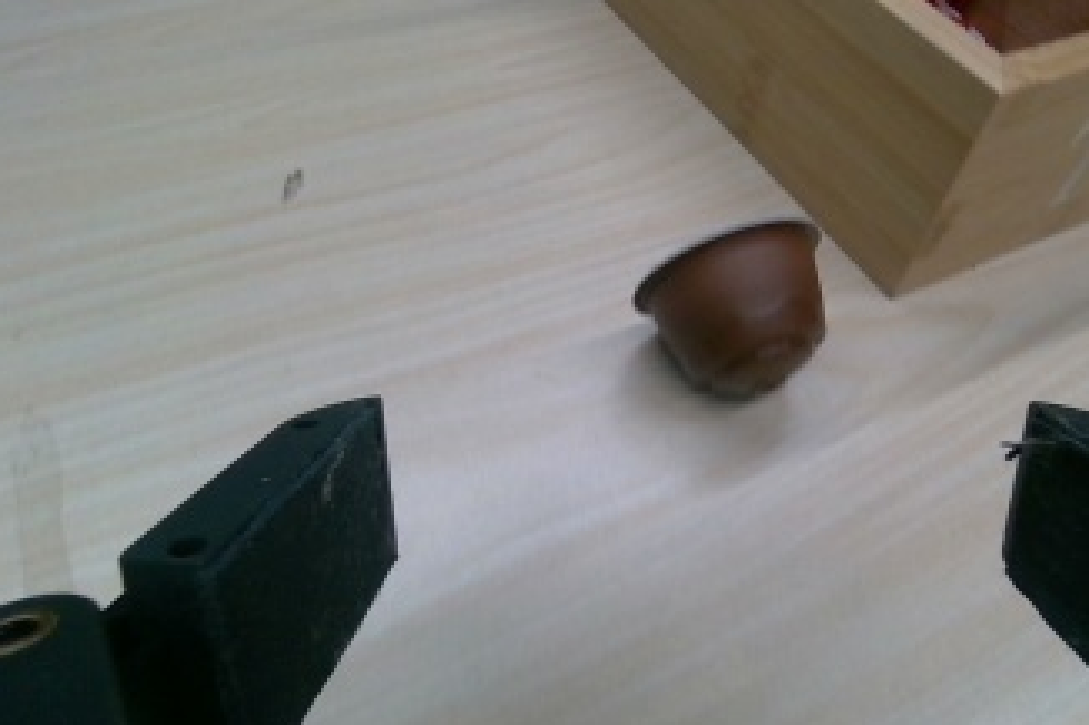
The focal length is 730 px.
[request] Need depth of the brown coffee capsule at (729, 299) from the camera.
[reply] Maybe 18.1 centimeters.
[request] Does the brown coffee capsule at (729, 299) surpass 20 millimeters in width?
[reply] yes
